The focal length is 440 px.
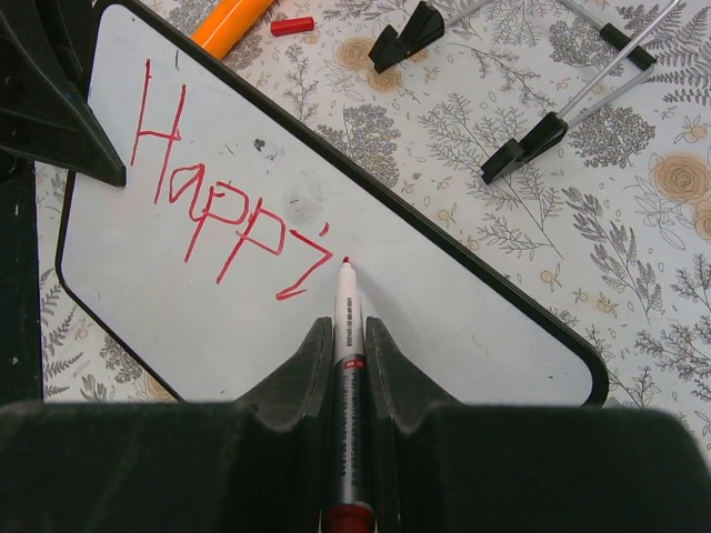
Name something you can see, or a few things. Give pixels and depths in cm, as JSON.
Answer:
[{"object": "red-tipped marker", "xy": [346, 301], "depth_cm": 15.5}]

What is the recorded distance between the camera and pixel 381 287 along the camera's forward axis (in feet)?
0.66

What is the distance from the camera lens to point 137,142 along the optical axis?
0.24 meters

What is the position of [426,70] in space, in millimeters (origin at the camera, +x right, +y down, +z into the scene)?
(63, -180, 388)

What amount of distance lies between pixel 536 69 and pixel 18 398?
51.1 centimetres

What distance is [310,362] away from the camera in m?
0.10

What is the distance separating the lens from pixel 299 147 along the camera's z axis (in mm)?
198

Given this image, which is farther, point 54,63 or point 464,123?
point 464,123

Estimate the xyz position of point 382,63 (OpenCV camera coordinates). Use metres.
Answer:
(0.024, -0.184, 0.384)

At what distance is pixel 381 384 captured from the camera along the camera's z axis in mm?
87

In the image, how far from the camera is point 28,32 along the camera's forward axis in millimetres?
227

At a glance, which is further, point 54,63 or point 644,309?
point 644,309

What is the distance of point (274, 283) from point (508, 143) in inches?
7.81

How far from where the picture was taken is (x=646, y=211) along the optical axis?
0.32 meters

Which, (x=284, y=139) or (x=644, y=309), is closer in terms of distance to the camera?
(x=284, y=139)

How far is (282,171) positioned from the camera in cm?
20.5

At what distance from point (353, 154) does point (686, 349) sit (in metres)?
0.28

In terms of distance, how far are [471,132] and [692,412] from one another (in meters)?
0.25
